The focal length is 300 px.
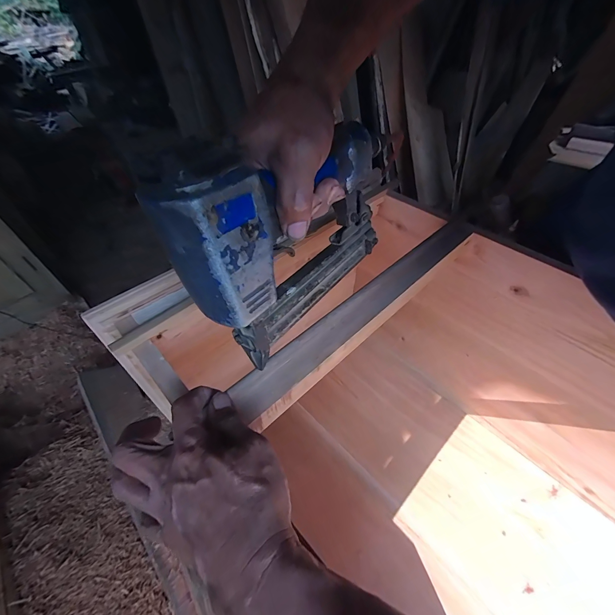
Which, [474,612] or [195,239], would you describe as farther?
[474,612]

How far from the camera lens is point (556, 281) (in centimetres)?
39.0

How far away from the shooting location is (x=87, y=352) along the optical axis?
3.996 ft

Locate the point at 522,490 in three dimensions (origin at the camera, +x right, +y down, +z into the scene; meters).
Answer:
(0.403, 0.341, 0.565)

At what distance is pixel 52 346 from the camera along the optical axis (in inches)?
48.66

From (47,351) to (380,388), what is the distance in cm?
133.1

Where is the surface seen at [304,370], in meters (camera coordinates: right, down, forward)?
(-0.003, 0.058, 0.281)

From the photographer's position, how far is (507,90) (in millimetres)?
2011

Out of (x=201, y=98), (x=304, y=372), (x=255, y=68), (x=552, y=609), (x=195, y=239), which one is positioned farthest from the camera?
(x=201, y=98)

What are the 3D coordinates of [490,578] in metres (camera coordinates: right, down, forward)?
(0.288, 0.428, 0.476)

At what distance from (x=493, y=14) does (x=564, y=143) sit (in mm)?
1847

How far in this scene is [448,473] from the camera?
1.908 feet

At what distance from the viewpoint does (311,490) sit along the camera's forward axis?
0.549 metres

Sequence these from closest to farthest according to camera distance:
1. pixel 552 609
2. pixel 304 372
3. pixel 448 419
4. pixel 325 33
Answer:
pixel 325 33, pixel 304 372, pixel 552 609, pixel 448 419

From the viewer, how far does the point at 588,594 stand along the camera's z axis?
1.582 feet

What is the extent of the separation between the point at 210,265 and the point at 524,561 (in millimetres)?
695

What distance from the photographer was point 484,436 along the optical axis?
62.6cm

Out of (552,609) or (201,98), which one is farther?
(201,98)

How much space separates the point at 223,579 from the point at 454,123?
8.381ft

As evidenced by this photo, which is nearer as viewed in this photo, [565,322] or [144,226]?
[565,322]

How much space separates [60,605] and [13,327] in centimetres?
114.4

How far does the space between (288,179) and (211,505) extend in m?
0.199

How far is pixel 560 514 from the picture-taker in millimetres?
548
